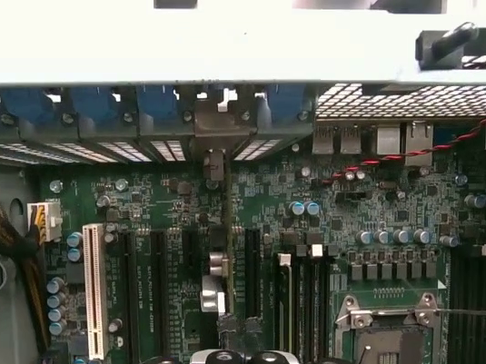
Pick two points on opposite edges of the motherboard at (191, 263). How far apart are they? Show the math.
Real size: about 27.7 cm
Edges: (45, 261), (451, 267)
Size in the image = sqrt((451 - 45)^2 + (267 - 261)^2) = 406 px
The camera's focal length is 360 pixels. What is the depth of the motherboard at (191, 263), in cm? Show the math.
Depth = focal length * real size / size in the image = 360 * 27.7 / 406 = 24.6 cm
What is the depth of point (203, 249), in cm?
23.7
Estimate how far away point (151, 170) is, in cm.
23.2
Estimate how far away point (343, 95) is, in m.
0.155
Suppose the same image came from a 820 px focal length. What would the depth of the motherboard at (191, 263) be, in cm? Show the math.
Depth = focal length * real size / size in the image = 820 * 27.7 / 406 = 55.9 cm
